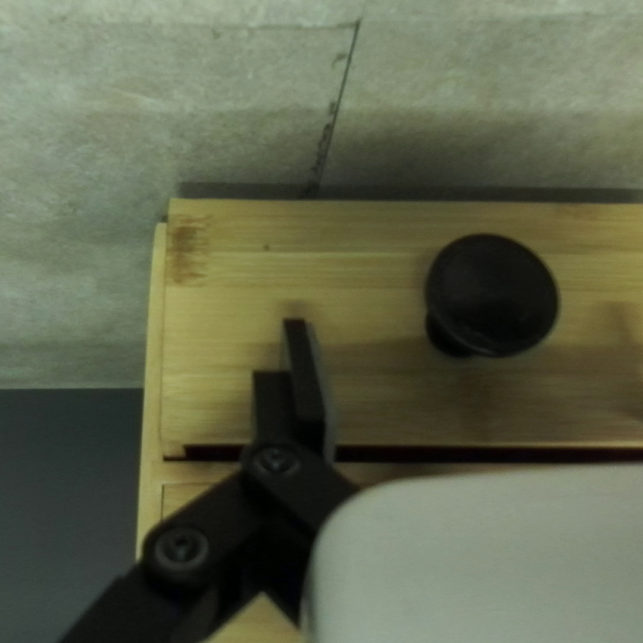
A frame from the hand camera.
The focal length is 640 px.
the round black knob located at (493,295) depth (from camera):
6 in
